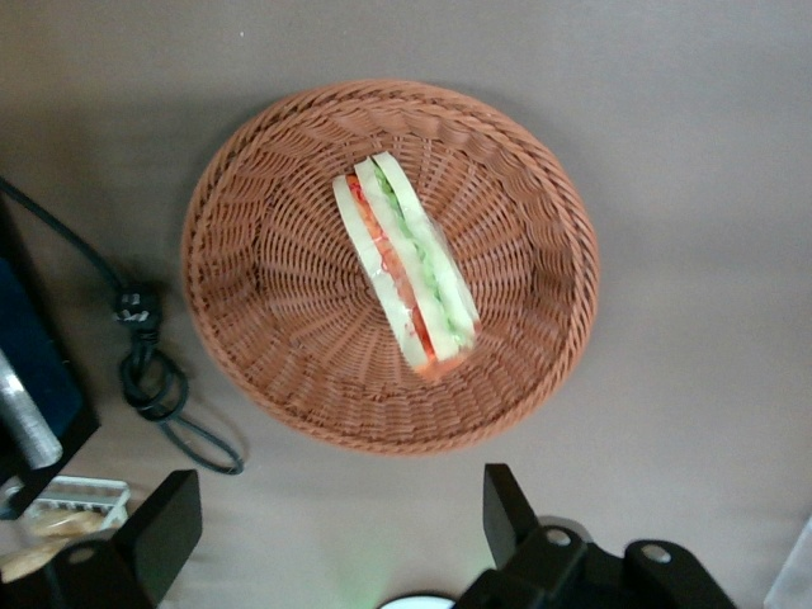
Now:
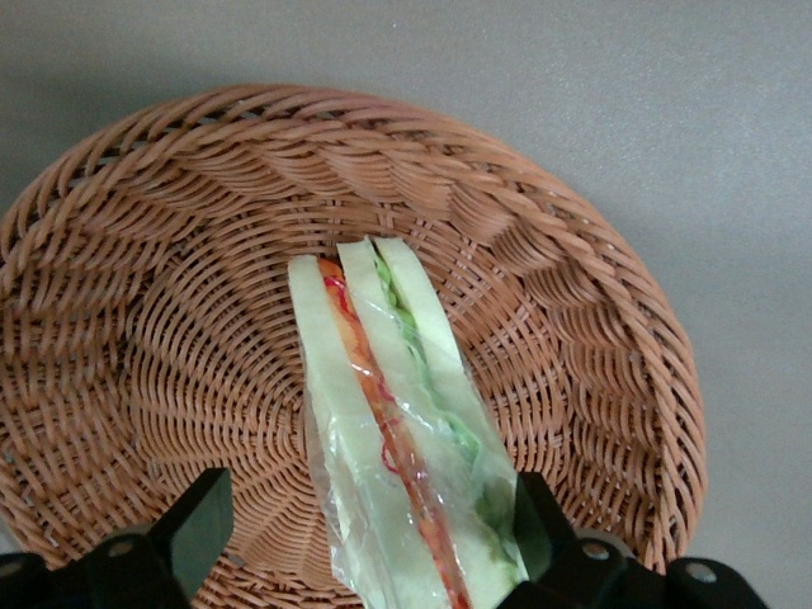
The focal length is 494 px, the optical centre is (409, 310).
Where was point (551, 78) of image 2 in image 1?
[440, 29]
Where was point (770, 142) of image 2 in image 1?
[577, 20]
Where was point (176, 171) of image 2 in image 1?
[262, 154]
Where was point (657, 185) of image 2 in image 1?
[523, 69]
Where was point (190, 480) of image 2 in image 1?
[318, 340]
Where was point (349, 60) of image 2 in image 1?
[327, 61]
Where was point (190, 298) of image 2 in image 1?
[285, 228]
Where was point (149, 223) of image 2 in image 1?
[253, 190]
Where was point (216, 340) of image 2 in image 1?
[306, 247]
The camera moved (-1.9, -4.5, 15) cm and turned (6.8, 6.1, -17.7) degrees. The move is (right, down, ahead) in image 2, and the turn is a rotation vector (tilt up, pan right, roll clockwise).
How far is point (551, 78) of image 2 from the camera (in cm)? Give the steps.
Same point in image 1: (440, 29)
Lens distortion: small
Without the rotation = (440, 29) rotated by (-6.8, -6.1, 17.7) degrees = (458, 116)
Shift in x = 458 − 551 = -93 px
Pixels from centre = 458 − 409 = 49 px
Depth = (focal length × move right − pixels from centre × move ahead) / shift = (494 × (-1.9) − 49 × 15) / (-93) = (-938.6 − 735) / (-93) = -1673.6 / (-93) = 18.0 cm
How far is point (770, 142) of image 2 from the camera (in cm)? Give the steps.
Same point in image 1: (577, 20)
Lens distortion: small
Without the rotation = (577, 20) rotated by (-6.8, -6.1, 17.7) degrees = (578, 152)
Shift in x = 578 − 770 = -192 px
Pixels from centre = 578 − 409 = 169 px
Depth = (focal length × move right − pixels from centre × move ahead) / shift = (494 × (-1.9) − 169 × 15) / (-192) = (-938.6 − 2535) / (-192) = -3473.6 / (-192) = 18.1 cm
